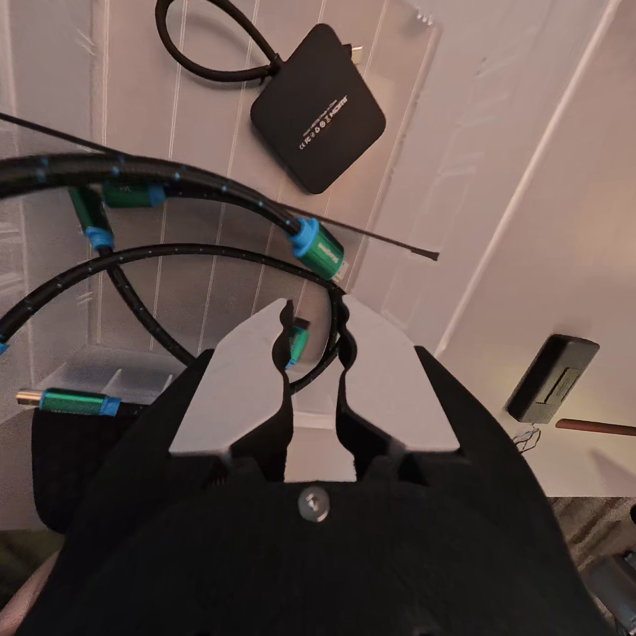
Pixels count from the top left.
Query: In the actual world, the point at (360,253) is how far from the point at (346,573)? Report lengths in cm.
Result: Estimated: 19.6 centimetres.
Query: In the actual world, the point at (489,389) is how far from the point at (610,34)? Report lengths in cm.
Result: Estimated: 30.8 centimetres.
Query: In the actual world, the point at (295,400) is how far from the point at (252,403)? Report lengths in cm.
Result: Estimated: 14.8 centimetres.
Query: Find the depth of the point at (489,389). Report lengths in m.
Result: That's 0.309 metres.
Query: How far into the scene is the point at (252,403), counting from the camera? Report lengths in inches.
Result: The camera is 2.9 inches from the point at (252,403).
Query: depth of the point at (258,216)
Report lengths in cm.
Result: Around 18.7 centimetres.
